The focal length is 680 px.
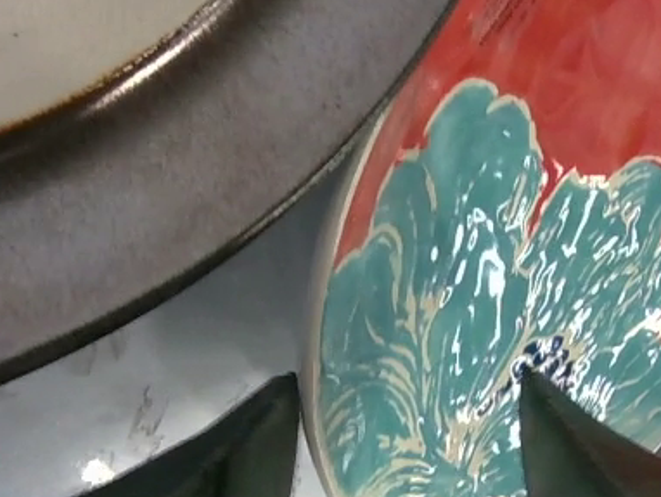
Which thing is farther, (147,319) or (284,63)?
(147,319)

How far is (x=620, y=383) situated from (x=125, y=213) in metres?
0.201

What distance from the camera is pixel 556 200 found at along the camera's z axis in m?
0.179

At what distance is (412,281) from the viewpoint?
6.07 inches

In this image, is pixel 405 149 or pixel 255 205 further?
pixel 405 149

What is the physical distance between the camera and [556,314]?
0.661 ft

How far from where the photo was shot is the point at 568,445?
9.5 cm

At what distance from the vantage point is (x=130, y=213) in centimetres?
9.6

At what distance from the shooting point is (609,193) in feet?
0.631

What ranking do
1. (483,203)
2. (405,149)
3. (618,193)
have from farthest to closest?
(618,193)
(483,203)
(405,149)

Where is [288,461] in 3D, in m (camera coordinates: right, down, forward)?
(-0.008, 0.043, 0.136)

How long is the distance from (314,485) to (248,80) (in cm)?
12.4

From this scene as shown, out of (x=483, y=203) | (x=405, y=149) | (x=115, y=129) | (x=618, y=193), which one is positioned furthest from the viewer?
(x=618, y=193)

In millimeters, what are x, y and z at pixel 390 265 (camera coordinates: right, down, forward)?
(13, 4, 145)

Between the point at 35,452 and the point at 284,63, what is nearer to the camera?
the point at 284,63

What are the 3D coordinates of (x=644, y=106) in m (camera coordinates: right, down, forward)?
(0.089, -0.040, 0.185)

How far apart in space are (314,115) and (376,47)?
1.4 centimetres

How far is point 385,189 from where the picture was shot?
0.430 ft

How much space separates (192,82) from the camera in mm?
98

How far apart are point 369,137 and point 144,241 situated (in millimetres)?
39

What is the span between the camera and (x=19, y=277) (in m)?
0.091

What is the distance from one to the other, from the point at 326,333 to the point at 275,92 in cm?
5.0

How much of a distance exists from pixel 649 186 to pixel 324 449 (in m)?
0.133
